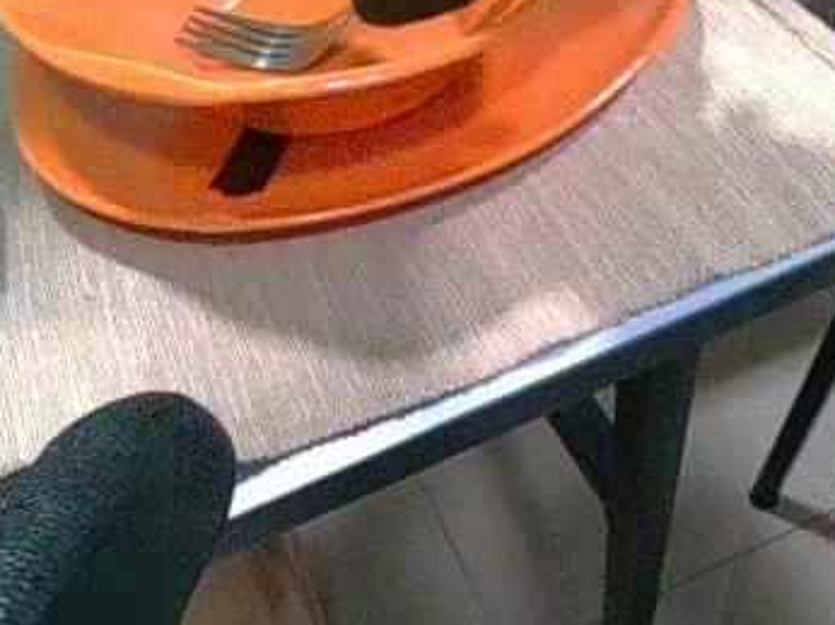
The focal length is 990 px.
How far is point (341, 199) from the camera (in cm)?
26.0
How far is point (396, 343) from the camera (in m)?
0.246
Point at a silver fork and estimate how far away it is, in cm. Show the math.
Pixel: (254, 44)
Edges: (177, 38), (334, 41)
Size in pixels = √((334 − 177)² + (41 − 38)²) = 157 px
True size ≈ 5.0 cm
Depth = focal length × true size / size in pixels = 990 × 5.0 / 157 = 31.5 cm
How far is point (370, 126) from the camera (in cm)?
28.6
